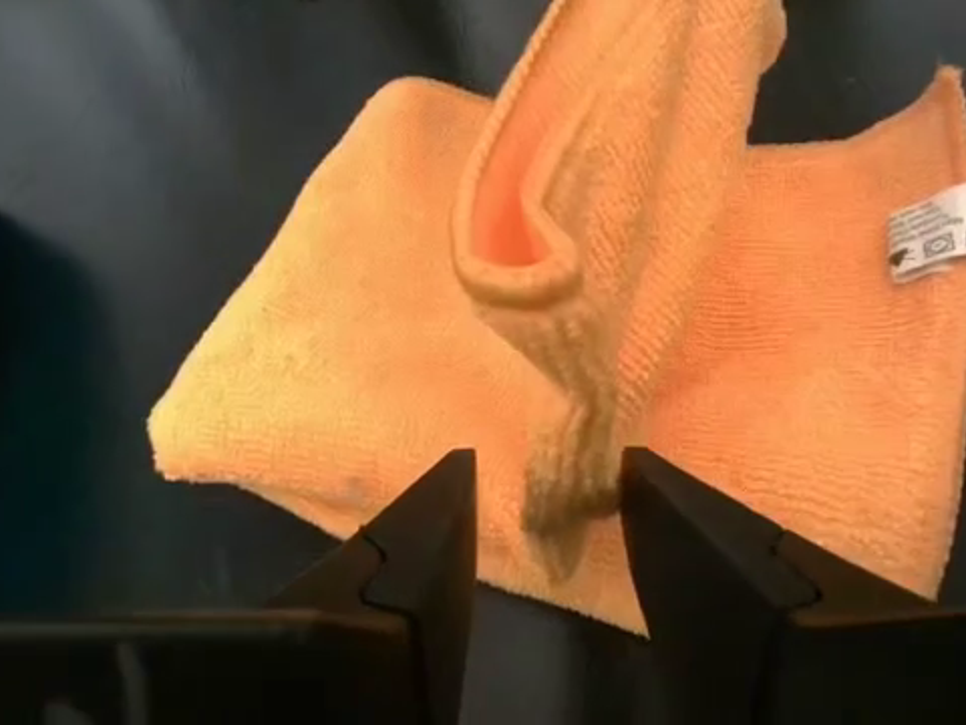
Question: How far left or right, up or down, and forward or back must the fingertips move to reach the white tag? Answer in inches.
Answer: 3.8 inches to the right; 1.4 inches up; 2.4 inches forward

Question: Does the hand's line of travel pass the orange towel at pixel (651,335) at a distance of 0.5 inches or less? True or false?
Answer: false

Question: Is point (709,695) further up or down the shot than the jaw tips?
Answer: down

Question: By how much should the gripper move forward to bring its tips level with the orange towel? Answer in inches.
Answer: 1.1 inches

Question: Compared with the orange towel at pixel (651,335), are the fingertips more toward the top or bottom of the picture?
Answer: bottom

